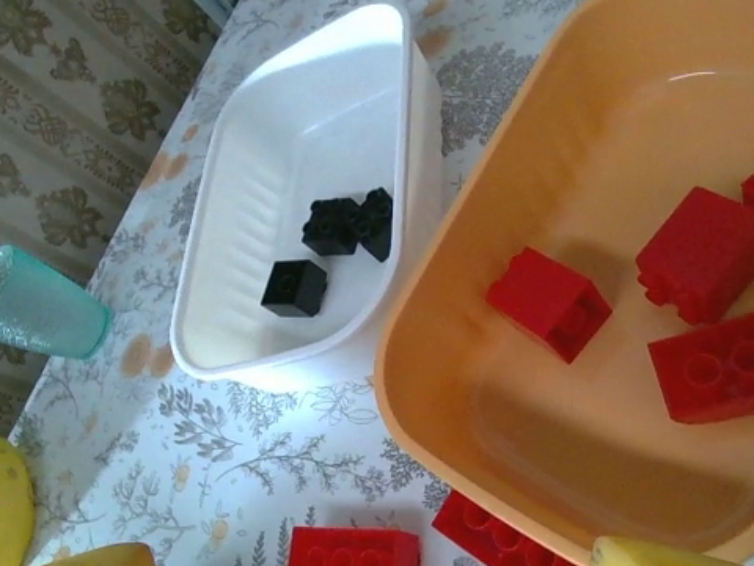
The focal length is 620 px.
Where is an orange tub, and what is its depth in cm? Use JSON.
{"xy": [597, 417], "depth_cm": 26.5}
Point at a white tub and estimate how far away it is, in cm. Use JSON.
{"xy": [314, 134], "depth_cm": 46.9}
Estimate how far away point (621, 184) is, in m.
0.302
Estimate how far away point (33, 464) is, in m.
0.532
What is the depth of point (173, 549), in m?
0.389
